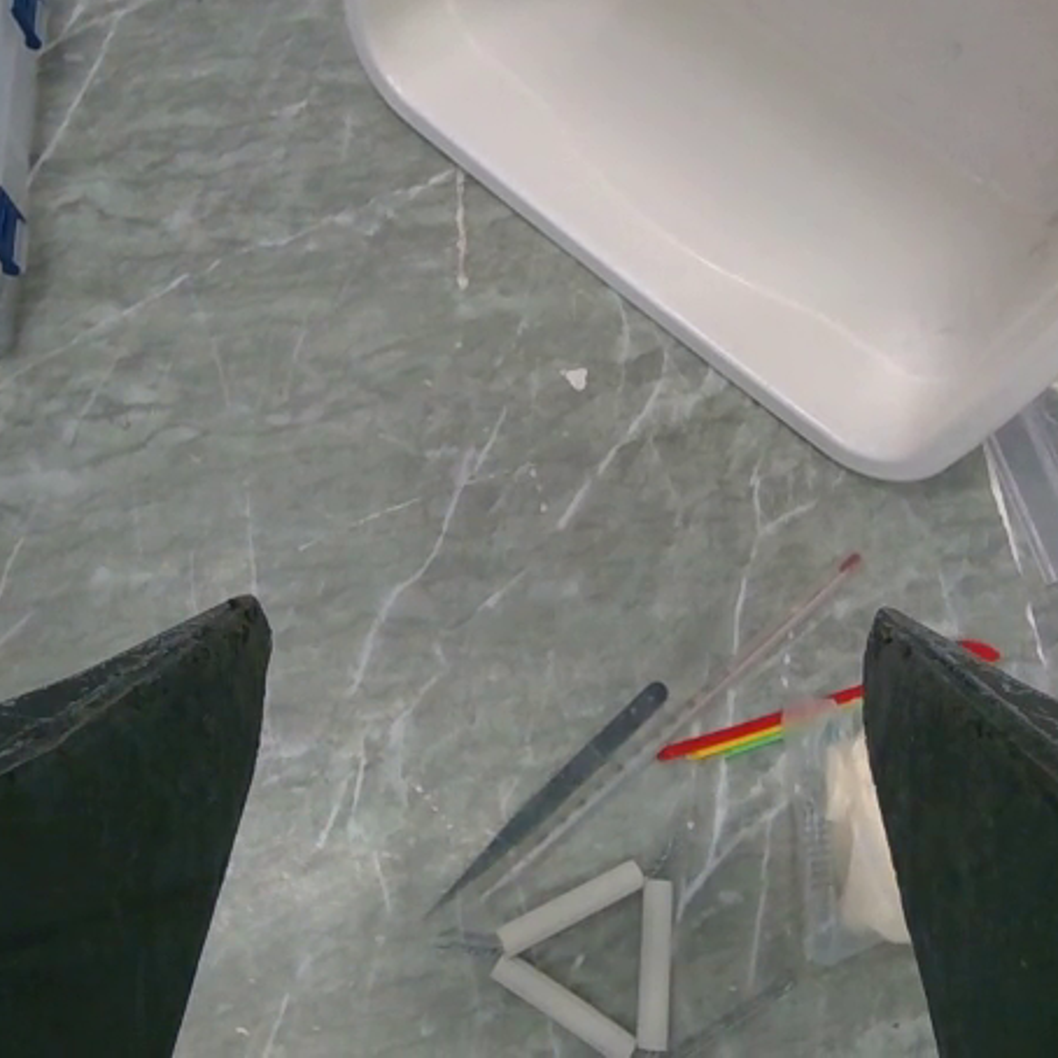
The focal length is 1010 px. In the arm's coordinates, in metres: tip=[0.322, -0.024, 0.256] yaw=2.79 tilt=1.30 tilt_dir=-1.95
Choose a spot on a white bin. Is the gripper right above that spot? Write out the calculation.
White bin: pixel (837, 138)
Going straight down, the gripper lands at: (518, 816)
Gap right in the image ≈ 0.129 m
Gap up in the image ≈ 0.289 m
Image right, in the arm's axes = (cos(yaw), sin(yaw)) = (cos(2.79), sin(2.79)) = (-0.939, 0.344)
Image up, in the arm's axes = (-sin(yaw), cos(yaw)) = (-0.344, -0.939)
Move = gap right × image right + gap up × image up = 0.129 × (-0.939, 0.344) + 0.289 × (-0.344, -0.939) = (-0.221, -0.227) m
Goal = tip + move = (0.322, -0.024) + (-0.221, -0.227) = (0.101, -0.251) m
Length of the move = √((-0.221)² + (-0.227)²) = 0.317 m
Lined up (within 0.02 m)? 0.317 ≥ 0.02, so no
